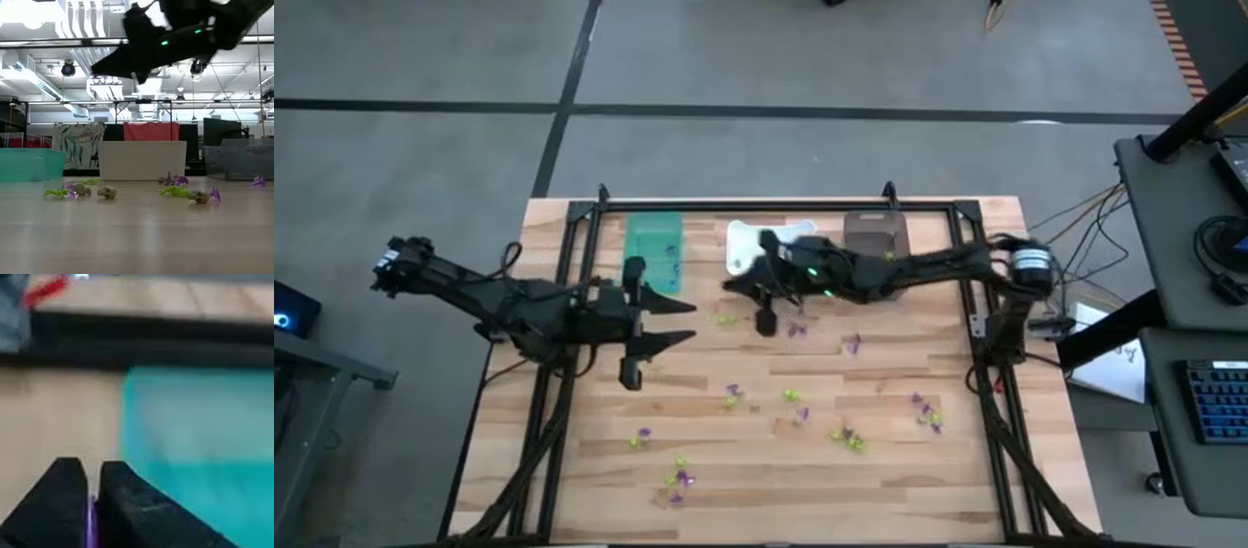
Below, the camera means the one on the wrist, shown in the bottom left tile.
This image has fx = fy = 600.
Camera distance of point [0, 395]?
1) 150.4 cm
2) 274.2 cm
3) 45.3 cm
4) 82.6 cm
3
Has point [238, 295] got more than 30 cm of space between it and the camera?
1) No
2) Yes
2
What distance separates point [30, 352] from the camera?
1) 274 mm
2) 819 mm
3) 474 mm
3
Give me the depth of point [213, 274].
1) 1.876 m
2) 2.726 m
2
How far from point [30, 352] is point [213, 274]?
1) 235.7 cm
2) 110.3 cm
1
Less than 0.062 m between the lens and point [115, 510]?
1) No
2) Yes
1
